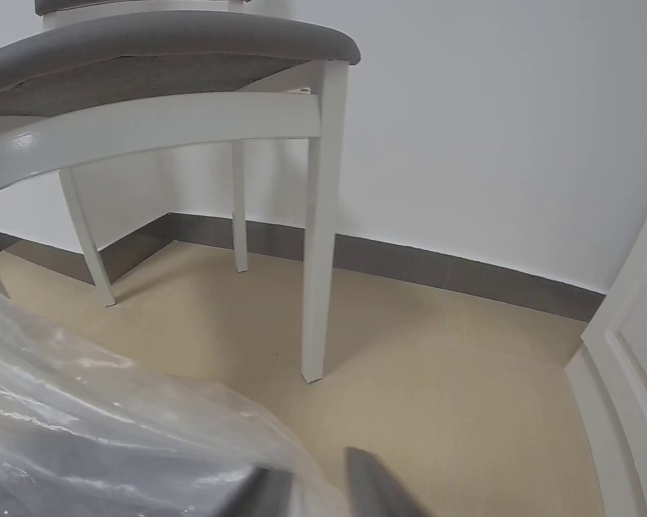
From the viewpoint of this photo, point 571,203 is 51.2 centimeters away.
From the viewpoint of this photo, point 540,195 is 53.1 centimeters away.
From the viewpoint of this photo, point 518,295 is 63.6 centimeters away.
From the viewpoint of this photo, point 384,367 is 45.9 centimeters away.
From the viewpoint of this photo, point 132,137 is 17.7 centimeters away.
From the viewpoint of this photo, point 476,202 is 58.3 centimeters away.
